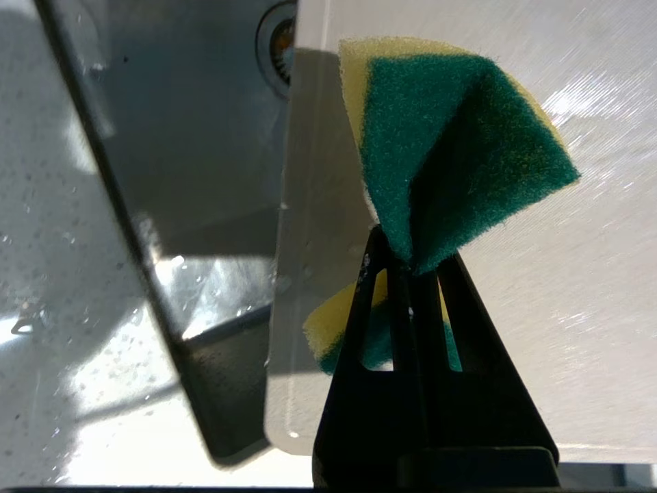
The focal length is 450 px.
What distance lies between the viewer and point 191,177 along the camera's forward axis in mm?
473

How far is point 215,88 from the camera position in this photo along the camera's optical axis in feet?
1.584

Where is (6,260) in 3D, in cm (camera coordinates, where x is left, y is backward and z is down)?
(15.3, -22.7, 0.7)

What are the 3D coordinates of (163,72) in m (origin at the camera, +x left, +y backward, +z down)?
(0.162, -0.460, -0.172)

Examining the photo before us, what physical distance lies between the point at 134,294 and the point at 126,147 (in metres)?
0.242

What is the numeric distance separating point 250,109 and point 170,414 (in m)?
0.341

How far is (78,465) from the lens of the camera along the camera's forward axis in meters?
0.245

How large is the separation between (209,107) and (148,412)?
325 millimetres

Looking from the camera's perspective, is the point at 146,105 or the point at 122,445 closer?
the point at 122,445

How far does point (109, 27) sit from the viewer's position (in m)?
0.440

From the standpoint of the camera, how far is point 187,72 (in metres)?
0.471

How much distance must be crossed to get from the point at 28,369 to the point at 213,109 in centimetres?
32.3

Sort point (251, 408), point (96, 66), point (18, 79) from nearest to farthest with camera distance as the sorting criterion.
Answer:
1. point (18, 79)
2. point (251, 408)
3. point (96, 66)

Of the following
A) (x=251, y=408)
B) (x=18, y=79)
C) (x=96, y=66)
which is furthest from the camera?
(x=96, y=66)

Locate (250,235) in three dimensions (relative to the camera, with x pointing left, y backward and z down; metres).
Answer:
(0.085, -0.504, -0.012)

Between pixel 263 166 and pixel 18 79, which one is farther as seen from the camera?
pixel 263 166

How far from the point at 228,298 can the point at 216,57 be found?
0.838ft

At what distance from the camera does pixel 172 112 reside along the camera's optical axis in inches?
18.27

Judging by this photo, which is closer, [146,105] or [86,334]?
[86,334]

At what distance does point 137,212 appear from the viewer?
17.67 inches

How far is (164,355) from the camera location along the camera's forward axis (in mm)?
263

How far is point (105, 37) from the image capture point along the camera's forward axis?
1.435 feet

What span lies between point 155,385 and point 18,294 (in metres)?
0.083
